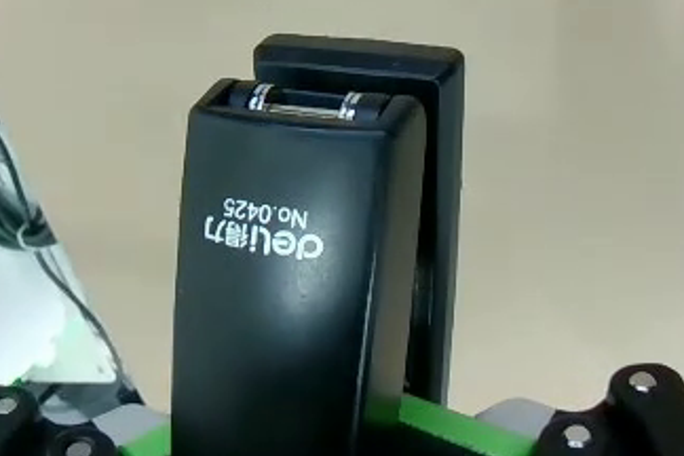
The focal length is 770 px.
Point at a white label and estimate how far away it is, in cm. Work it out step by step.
Location: (254, 226)
Edges: (205, 219), (319, 237)
Span in the image = √((319 − 205)² + (237 − 219)²) = 115 px
Physical span ≈ 1.5 cm
Depth = focal length × physical span / span in the image = 770 × 1.5 / 115 = 10.0 cm
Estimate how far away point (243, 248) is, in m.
0.10
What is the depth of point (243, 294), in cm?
9.5
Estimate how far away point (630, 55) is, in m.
0.29
